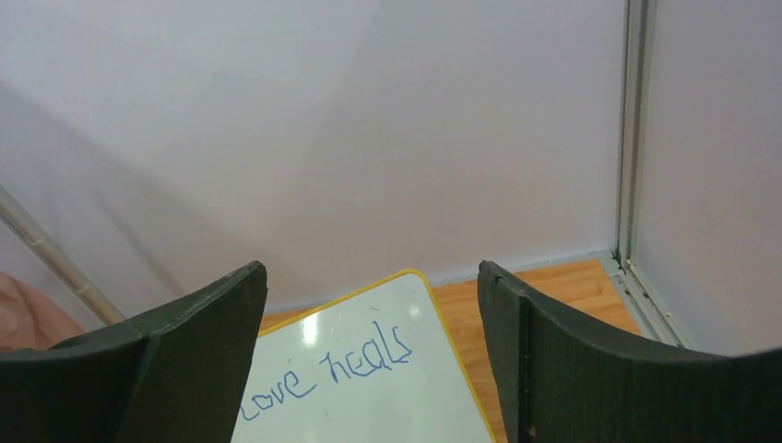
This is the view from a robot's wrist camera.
1. How should I move, left or right, to get my gripper in line with the whiteboard at x=357, y=378?
left
2. By how much should the gripper move forward to bring its tips level with the whiteboard at x=357, y=378 (centimetres)? Digits only.
9.6
